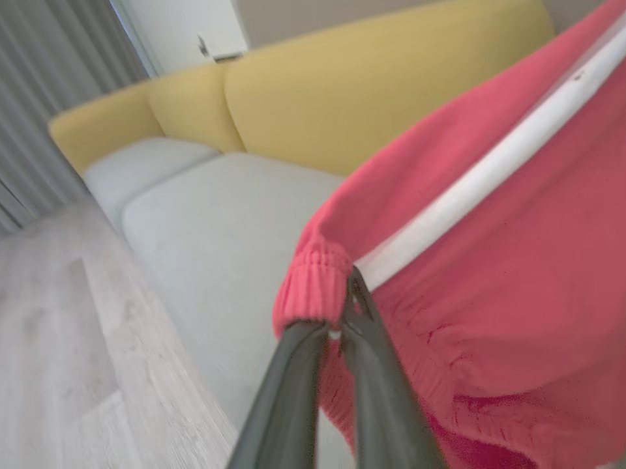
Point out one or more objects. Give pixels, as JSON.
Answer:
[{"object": "garment", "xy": [502, 247]}]

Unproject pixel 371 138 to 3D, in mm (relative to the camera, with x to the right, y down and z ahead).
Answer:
(149, -243, 809)

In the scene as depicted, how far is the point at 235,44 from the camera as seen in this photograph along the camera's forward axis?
1635 mm

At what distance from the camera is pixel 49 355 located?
119.5 cm

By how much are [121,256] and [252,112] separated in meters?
1.05

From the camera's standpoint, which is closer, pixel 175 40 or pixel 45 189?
pixel 175 40

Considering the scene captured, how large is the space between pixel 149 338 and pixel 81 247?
119.1 centimetres

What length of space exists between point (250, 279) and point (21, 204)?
9.956 feet

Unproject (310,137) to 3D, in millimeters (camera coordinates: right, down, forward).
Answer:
(-5, -305, 1015)

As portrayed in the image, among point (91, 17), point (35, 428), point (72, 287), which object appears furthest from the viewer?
point (91, 17)

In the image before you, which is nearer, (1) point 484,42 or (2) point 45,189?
(1) point 484,42

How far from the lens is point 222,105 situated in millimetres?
1405

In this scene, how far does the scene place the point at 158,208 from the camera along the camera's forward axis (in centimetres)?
107.2

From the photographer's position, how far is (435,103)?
0.63 meters

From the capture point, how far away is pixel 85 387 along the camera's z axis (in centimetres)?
101.1

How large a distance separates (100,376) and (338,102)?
1120mm

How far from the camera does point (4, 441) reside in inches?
36.23

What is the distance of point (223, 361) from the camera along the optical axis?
510mm
